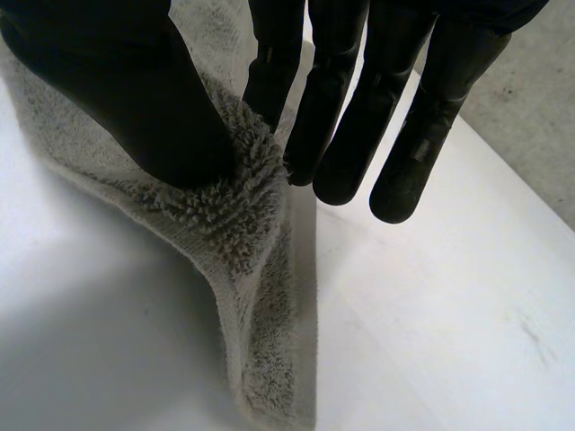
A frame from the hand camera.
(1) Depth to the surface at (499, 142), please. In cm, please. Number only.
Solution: 61
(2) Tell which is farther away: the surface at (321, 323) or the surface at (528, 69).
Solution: surface at (528, 69)
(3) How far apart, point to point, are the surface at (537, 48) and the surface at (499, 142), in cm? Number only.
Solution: 15
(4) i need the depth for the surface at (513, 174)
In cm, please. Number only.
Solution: 58
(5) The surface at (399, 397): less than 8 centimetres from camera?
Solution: No.
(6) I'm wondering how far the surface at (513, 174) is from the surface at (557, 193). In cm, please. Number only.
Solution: 7
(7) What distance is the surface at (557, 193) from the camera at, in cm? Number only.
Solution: 57
